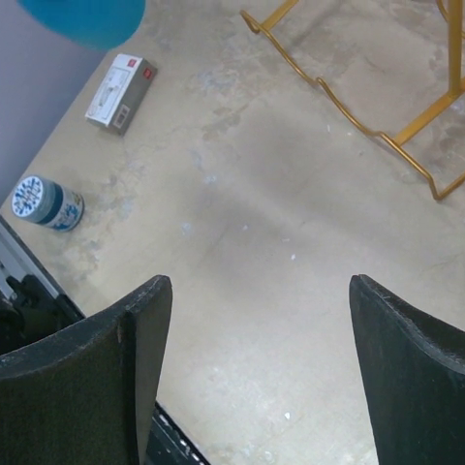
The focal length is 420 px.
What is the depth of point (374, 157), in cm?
46.0
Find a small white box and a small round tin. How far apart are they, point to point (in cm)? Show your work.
Small white box: pixel (127, 81), depth ≈ 59.7 cm
Small round tin: pixel (46, 203), depth ≈ 56.3 cm
Gap in the image plane ≈ 20.2 cm
Depth gap = 59.7 - 56.3 = 3.4 cm
Distance = √(gap in the image plane² + depth gap²) = √(20.2² + 3.4²) = 20.5 cm
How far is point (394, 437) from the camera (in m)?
0.100
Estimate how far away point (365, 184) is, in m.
0.457
